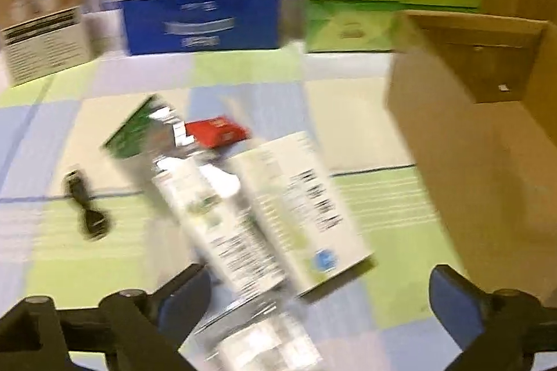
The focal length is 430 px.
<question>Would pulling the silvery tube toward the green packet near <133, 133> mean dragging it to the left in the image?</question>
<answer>Yes.</answer>
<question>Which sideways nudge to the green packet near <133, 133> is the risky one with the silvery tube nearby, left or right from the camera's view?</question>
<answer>Right.</answer>
